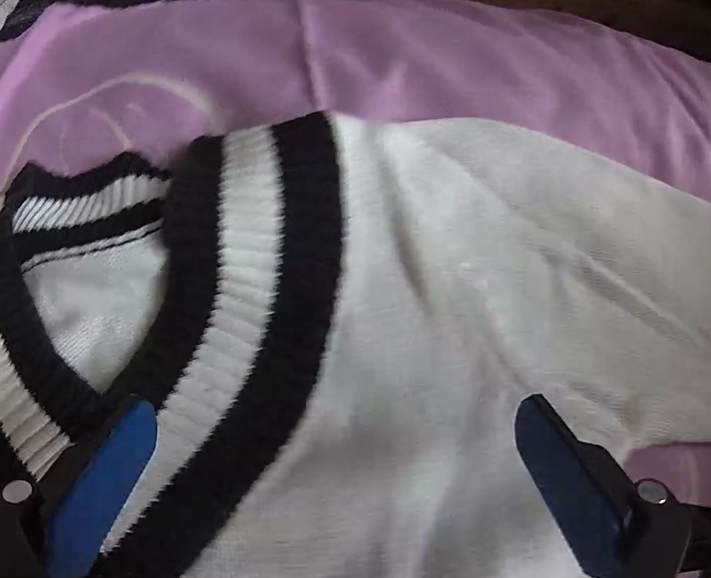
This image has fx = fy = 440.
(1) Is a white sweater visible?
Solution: yep
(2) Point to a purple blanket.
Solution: column 482, row 60
